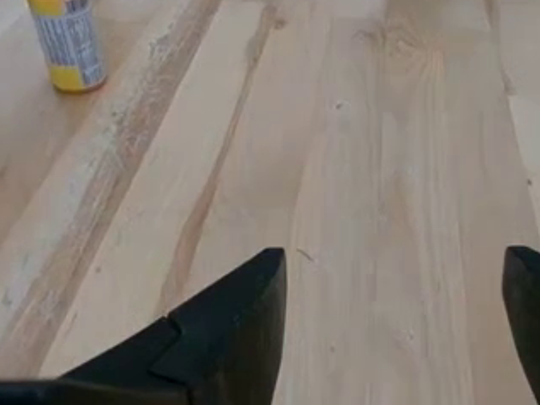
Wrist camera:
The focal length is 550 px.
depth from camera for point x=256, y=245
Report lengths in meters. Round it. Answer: 0.29 m.
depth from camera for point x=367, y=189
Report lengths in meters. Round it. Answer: 0.32 m.
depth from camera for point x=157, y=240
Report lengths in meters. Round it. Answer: 0.30 m.
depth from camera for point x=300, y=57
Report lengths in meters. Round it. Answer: 0.41 m.
